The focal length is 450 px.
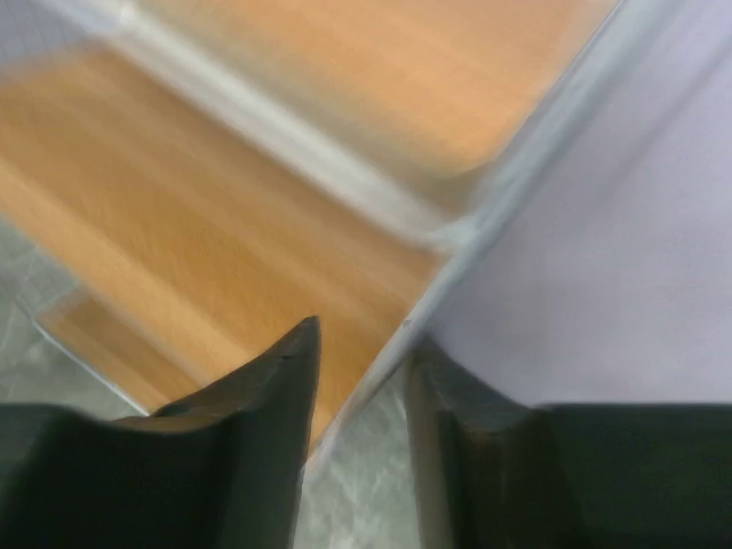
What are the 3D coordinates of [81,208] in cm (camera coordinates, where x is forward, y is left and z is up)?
(23.0, 15.2, 3.3)

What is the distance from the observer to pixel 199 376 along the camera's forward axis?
0.673 feet

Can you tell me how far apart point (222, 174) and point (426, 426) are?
222mm

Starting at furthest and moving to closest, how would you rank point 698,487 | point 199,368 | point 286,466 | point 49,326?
point 49,326 → point 199,368 → point 286,466 → point 698,487

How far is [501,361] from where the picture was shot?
1.493 feet

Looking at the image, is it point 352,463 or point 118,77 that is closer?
point 118,77

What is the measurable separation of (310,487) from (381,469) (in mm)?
70

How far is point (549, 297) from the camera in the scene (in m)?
0.38

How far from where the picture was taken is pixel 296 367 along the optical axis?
11.2cm

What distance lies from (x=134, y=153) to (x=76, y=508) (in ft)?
0.87

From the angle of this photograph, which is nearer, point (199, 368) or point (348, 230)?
point (199, 368)

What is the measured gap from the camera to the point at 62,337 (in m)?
0.42

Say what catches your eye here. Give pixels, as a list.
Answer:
- corner wire [503,183]

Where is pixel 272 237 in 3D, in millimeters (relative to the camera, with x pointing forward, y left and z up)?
(247, 56, 19)

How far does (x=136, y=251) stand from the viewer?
22.5 centimetres

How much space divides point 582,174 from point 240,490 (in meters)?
0.33

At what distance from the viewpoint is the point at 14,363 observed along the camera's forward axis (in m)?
0.41

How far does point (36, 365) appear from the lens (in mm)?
414
